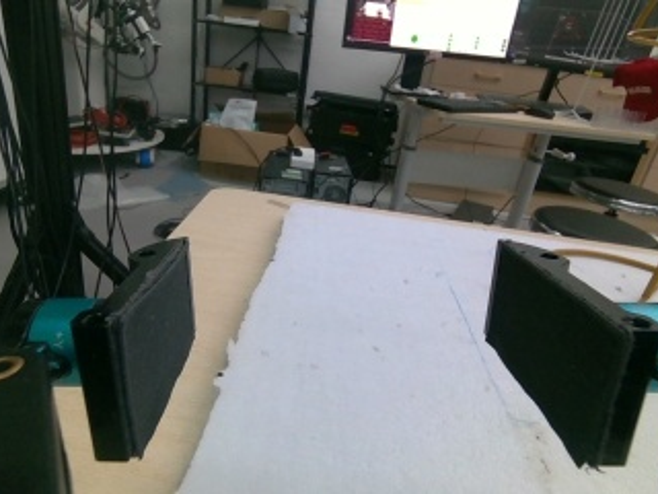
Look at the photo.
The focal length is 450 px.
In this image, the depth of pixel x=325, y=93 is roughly 2.74 m.
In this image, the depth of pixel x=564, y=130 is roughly 1.51 m.
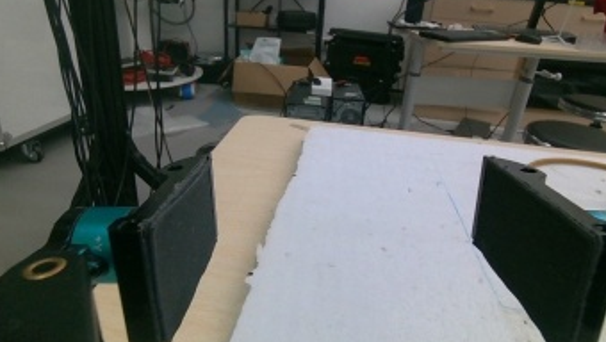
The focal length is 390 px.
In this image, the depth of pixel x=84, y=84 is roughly 1.01 m.
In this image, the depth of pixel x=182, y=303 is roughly 0.08 m.
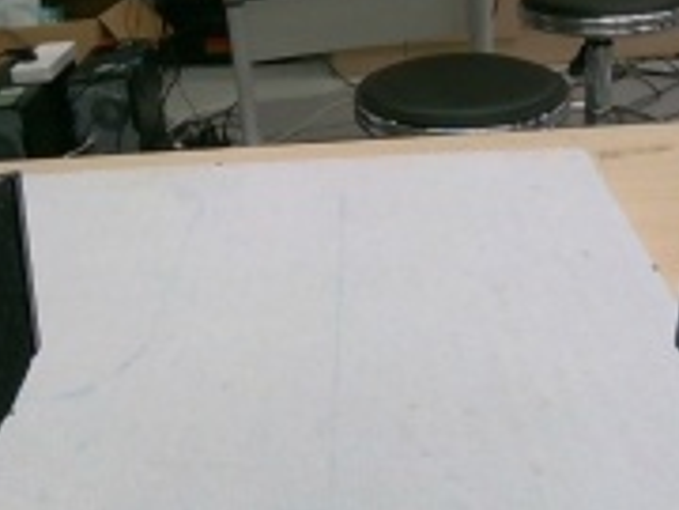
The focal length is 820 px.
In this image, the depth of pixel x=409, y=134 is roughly 1.14 m.
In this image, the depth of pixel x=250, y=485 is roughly 0.24 m.
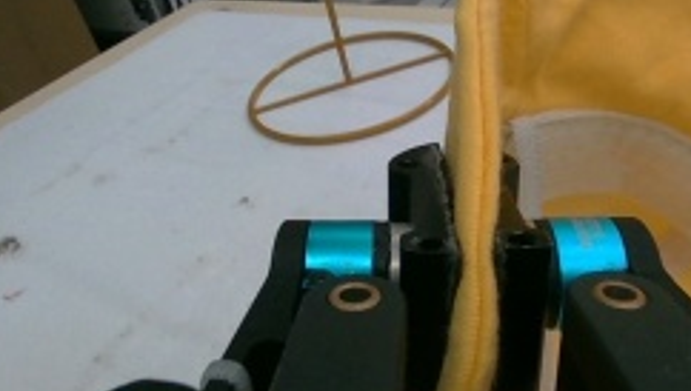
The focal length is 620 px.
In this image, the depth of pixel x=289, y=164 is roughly 0.40 m.
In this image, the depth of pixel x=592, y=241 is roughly 0.08 m.
